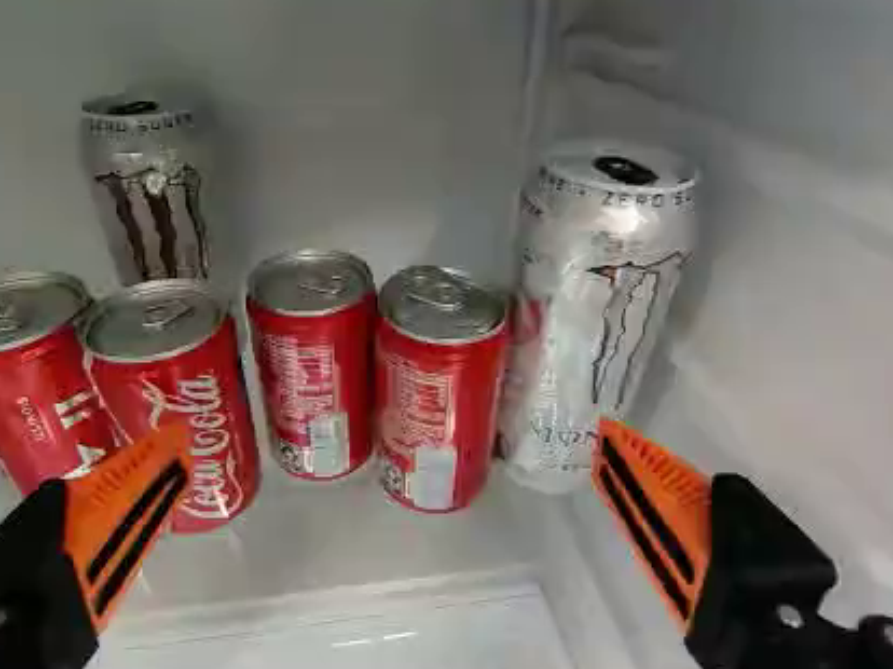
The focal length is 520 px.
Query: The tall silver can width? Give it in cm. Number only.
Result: 5.4
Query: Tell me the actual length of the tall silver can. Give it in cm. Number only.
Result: 14.8
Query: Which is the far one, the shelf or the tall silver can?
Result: shelf
